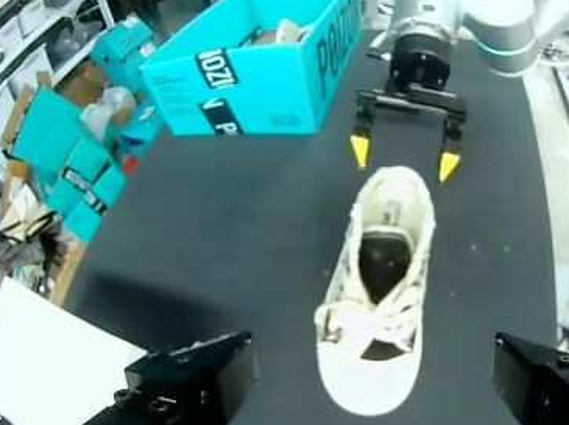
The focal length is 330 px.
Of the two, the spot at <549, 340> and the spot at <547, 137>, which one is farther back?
the spot at <547, 137>
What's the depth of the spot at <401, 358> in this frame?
24.4 cm
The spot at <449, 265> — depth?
32.7 cm
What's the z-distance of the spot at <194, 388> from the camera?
7.2 cm
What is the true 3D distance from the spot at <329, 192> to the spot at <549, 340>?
32.2 cm
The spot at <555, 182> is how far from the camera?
111.3 cm
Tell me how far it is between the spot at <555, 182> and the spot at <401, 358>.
143.5 cm
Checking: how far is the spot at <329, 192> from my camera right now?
42.3 cm
